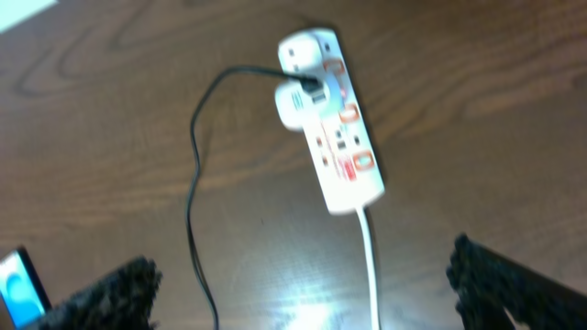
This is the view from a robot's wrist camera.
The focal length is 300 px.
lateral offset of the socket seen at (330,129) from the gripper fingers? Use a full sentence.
Measured sideways from the fingers, the position of the socket seen at (330,129) is 4 cm right.
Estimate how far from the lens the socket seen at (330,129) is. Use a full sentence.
In this image, the depth of the socket seen at (330,129) is roughly 33 cm.
